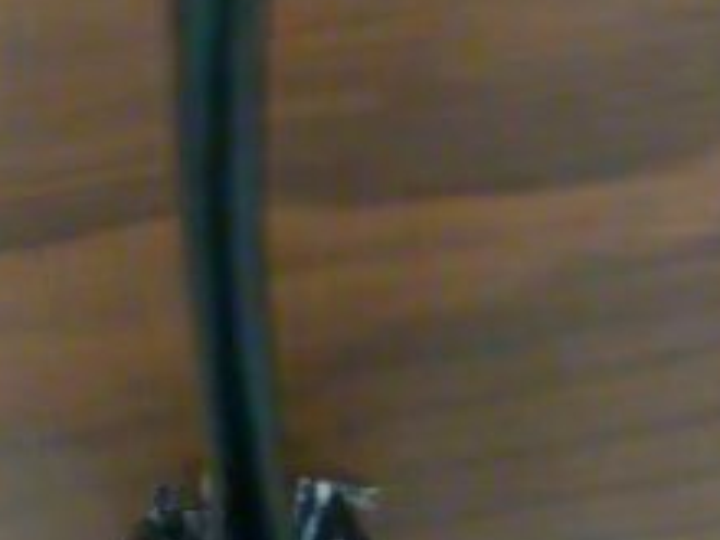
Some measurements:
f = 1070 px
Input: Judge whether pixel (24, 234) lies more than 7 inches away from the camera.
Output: No
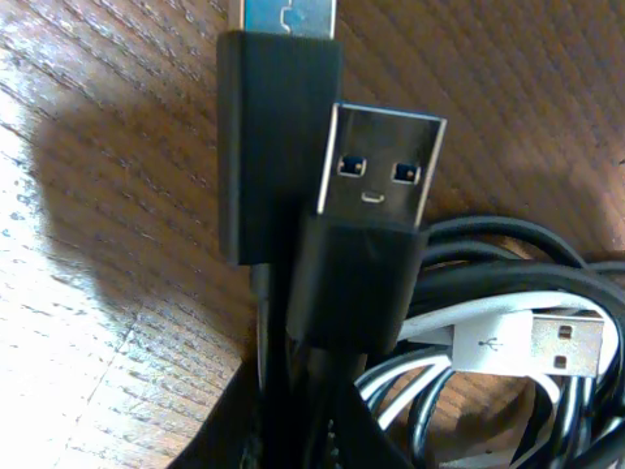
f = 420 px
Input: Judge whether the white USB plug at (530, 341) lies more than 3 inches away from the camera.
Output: Yes
